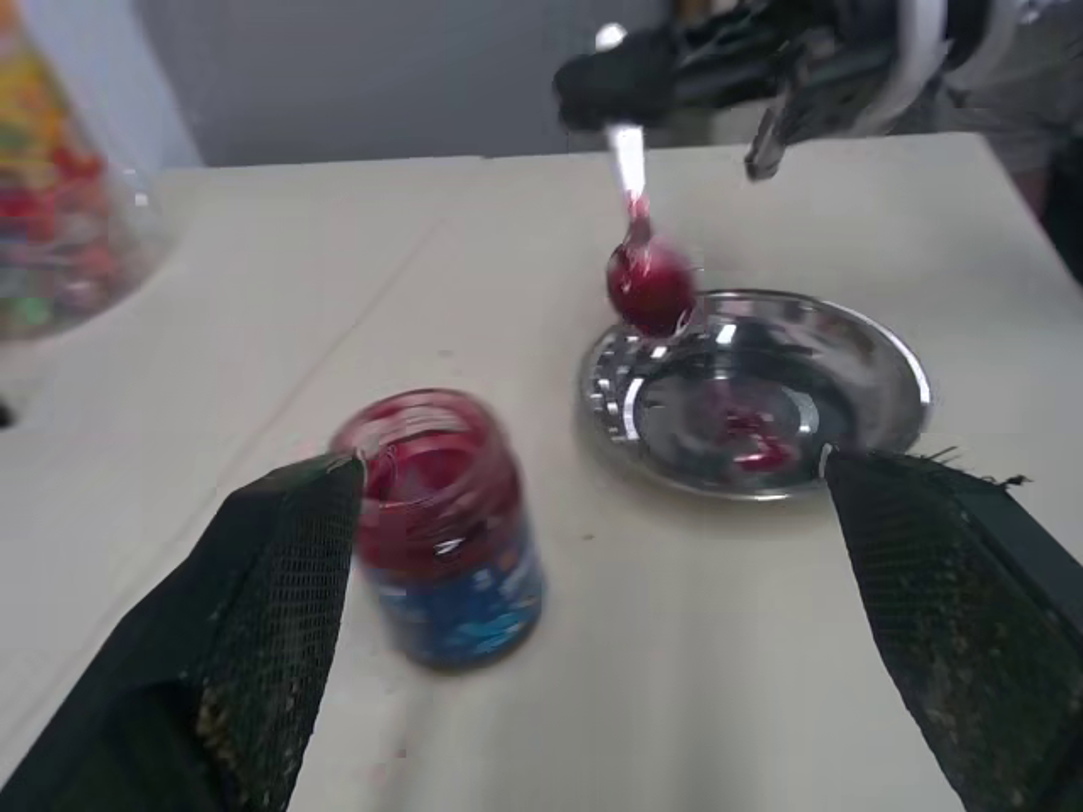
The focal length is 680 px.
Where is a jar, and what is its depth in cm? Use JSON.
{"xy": [444, 525], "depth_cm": 17.9}
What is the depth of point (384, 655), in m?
0.231
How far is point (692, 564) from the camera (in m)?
0.242
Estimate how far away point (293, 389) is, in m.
0.365
